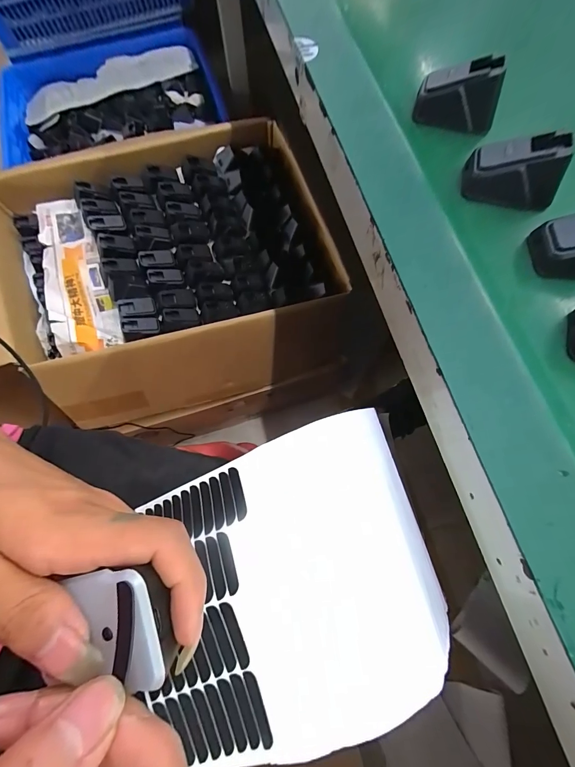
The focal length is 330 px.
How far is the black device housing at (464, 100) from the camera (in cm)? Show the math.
Edges: (416, 95), (500, 95)
Physical size ≈ 7.1 cm
Apparent size = 500 − 416 = 84 px
Depth = focal length × physical size ÷ apparent size = 330 × 7.1 ÷ 84 = 27.9 cm
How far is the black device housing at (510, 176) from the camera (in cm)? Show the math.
Edges: (462, 170), (566, 170)
Physical size ≈ 8.1 cm
Apparent size = 566 − 462 = 104 px
Depth = focal length × physical size ÷ apparent size = 330 × 8.1 ÷ 104 = 25.7 cm
